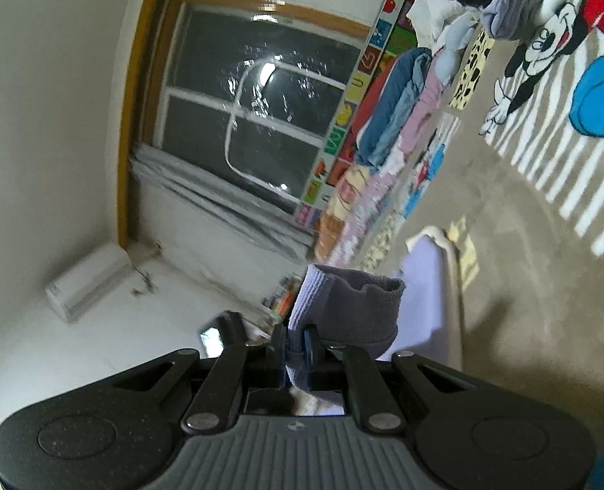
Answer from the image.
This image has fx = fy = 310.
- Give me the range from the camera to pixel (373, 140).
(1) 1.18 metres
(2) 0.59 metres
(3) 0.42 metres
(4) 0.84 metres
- (1) 1.18 metres
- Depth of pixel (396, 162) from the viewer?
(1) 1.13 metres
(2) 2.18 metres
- (1) 1.13 metres
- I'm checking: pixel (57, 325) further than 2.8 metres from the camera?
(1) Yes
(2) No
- (2) No
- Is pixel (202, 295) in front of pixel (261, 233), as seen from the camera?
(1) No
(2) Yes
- (1) No
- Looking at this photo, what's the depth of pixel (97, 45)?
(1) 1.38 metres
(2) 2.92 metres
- (1) 1.38 metres
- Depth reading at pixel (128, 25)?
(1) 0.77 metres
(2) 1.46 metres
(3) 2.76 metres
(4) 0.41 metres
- (2) 1.46 metres
